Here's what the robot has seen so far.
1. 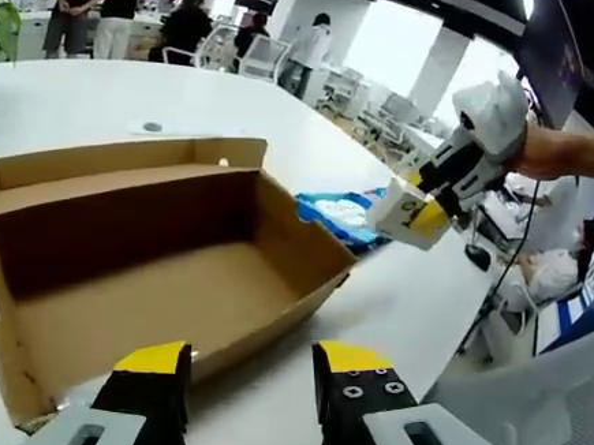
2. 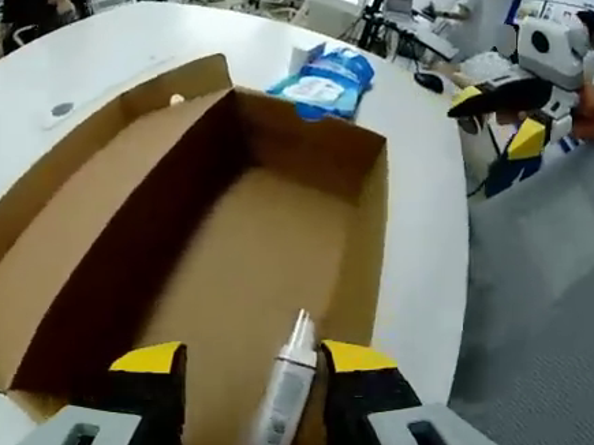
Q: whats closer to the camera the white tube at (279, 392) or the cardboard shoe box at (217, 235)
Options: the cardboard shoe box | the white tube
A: the white tube
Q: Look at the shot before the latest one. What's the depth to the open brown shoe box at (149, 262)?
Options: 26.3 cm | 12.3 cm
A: 26.3 cm
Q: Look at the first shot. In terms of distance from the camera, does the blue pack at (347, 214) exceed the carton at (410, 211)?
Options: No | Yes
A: Yes
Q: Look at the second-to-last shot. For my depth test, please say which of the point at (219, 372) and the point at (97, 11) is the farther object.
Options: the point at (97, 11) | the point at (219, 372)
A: the point at (97, 11)
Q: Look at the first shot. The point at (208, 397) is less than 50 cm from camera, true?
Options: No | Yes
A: Yes
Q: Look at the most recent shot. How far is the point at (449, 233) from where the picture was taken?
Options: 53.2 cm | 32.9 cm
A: 32.9 cm
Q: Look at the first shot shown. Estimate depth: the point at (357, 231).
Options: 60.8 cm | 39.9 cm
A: 39.9 cm
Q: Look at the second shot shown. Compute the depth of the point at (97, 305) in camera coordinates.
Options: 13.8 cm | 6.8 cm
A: 13.8 cm
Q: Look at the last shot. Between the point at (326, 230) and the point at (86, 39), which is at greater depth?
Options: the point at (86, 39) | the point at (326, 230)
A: the point at (86, 39)
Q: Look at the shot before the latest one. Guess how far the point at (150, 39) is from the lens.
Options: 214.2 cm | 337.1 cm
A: 214.2 cm
